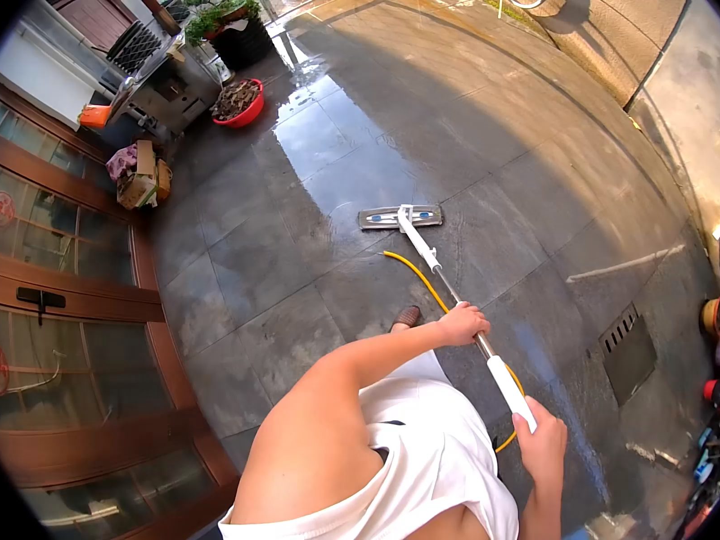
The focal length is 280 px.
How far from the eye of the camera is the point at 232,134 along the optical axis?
1837 millimetres

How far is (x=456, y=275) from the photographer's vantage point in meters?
1.383

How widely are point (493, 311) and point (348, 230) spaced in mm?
907

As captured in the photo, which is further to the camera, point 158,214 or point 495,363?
point 158,214

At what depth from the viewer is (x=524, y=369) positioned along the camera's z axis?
48.10 inches

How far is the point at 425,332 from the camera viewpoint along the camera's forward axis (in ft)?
1.586

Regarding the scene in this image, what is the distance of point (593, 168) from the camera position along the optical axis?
1.220 metres

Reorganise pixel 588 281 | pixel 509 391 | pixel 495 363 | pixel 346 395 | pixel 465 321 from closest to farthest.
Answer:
pixel 346 395, pixel 509 391, pixel 495 363, pixel 465 321, pixel 588 281

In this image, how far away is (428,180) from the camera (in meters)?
1.487

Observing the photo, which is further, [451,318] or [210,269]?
[210,269]

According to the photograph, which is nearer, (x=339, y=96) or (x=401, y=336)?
(x=401, y=336)

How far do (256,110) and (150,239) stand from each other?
1.356m

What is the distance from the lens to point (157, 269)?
1.739 metres

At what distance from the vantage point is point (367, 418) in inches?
15.13

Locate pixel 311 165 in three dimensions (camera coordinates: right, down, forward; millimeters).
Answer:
(-315, -666, 1665)

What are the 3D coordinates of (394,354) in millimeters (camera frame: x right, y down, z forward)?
(56, 141, 444)

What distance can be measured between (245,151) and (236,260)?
2.683 ft

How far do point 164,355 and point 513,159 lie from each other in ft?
8.461

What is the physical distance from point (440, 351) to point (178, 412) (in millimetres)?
1608

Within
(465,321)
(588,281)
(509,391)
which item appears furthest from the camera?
(588,281)

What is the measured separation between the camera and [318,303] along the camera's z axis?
1.504 meters

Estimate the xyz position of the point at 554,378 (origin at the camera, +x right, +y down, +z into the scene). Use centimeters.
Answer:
(104.7, 61.4, 114.7)

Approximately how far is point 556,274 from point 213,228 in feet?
7.170
